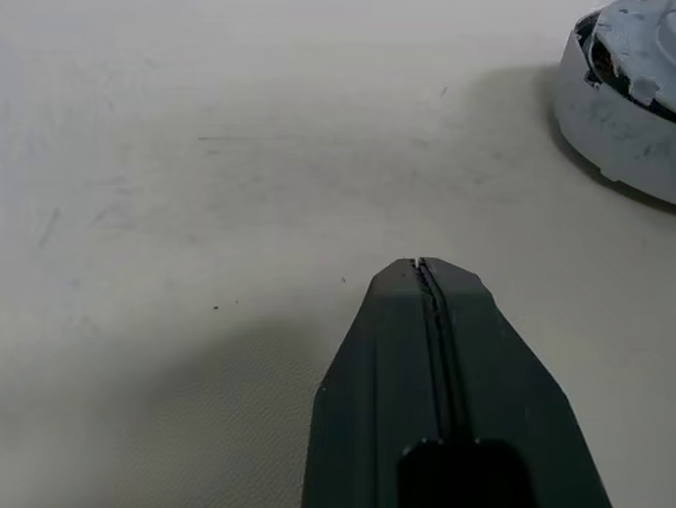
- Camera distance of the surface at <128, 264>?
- about 5.6 inches
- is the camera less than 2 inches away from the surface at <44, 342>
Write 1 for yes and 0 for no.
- 0
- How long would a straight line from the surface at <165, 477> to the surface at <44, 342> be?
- about 1.8 inches
